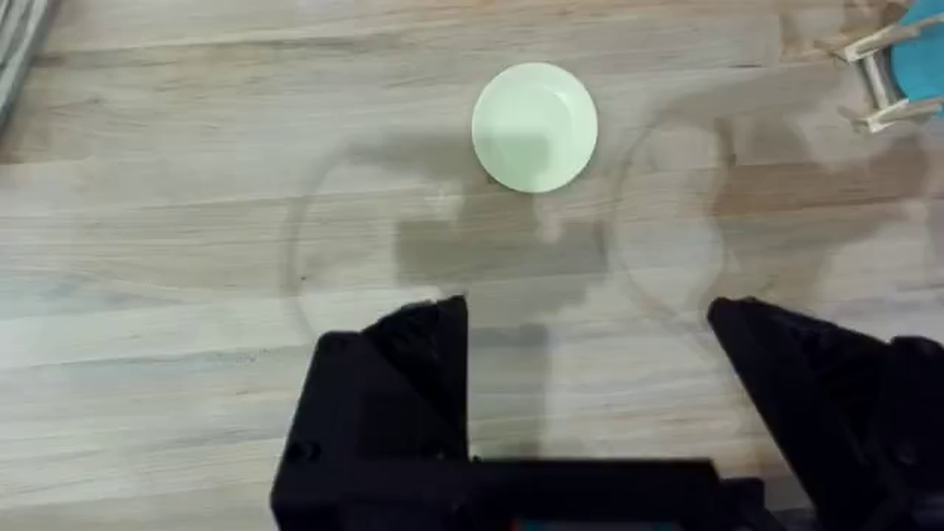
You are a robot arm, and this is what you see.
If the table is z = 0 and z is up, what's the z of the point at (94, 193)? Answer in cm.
0.0 centimetres
